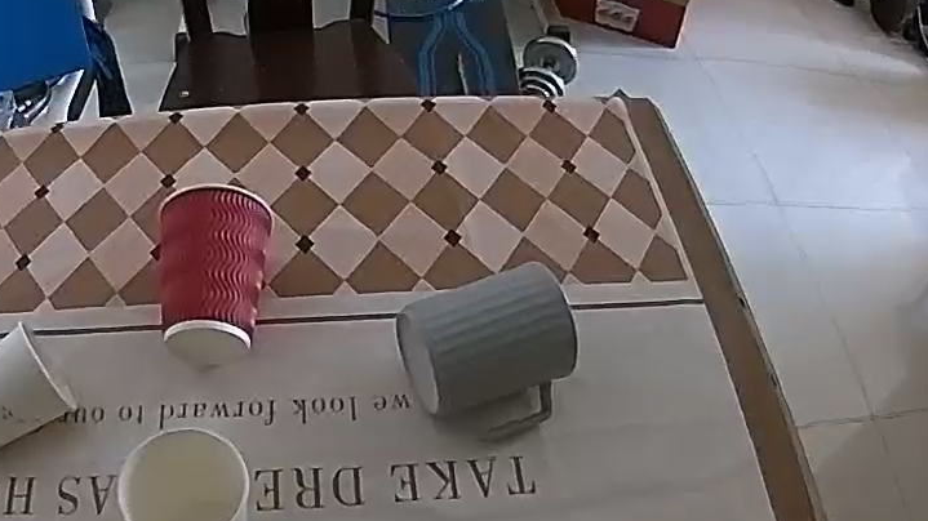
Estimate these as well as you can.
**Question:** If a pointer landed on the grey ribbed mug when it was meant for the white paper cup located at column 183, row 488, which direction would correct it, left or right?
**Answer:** left

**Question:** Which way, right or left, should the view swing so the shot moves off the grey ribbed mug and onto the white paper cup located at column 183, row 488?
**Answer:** left

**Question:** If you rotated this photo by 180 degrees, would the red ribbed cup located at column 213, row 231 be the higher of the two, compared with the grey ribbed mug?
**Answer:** no

